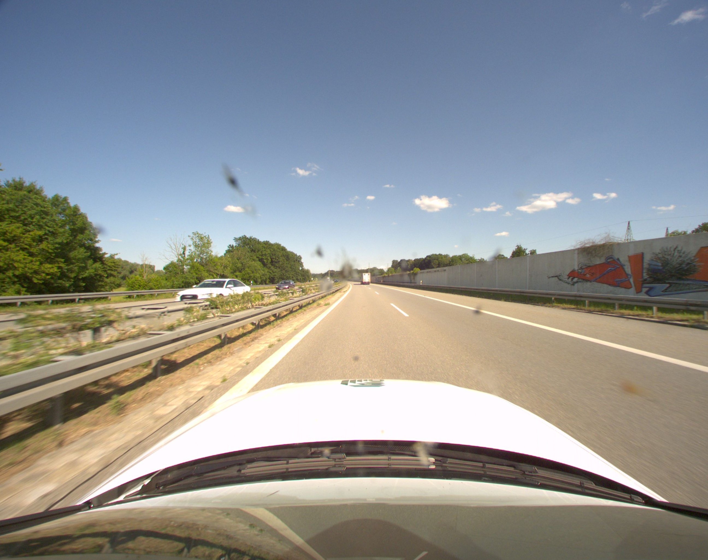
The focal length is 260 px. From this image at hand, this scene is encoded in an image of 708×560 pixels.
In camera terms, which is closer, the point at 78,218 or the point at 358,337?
the point at 358,337

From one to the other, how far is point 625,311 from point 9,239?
43378 mm

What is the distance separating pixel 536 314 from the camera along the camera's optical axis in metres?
10.7

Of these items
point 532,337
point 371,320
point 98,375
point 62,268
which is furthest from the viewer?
point 62,268

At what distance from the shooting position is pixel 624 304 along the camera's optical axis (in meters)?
11.6

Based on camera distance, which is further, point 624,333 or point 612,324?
point 612,324

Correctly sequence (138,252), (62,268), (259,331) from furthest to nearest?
1. (138,252)
2. (62,268)
3. (259,331)

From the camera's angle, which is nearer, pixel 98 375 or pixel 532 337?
pixel 98 375

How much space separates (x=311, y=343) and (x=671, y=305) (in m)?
11.3

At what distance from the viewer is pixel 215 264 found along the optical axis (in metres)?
65.8

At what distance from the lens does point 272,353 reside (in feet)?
18.4

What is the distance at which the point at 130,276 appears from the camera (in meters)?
45.4

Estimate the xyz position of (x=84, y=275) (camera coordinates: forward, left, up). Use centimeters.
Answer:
(3112, 3219, 38)

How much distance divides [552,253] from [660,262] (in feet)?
18.3

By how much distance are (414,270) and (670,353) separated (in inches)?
1782

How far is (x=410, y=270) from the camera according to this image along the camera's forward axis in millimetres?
54440

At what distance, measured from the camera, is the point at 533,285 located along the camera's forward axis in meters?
18.0

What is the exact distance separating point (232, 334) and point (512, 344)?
6.79 meters

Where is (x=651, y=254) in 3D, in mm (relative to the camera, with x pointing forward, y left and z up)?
(11159, -12307, 1012)

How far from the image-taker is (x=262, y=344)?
21.6 feet

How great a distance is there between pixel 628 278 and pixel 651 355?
9.77 metres

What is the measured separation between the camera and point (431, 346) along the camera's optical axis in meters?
5.96

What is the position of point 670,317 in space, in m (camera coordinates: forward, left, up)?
(8.62, -10.14, -1.24)
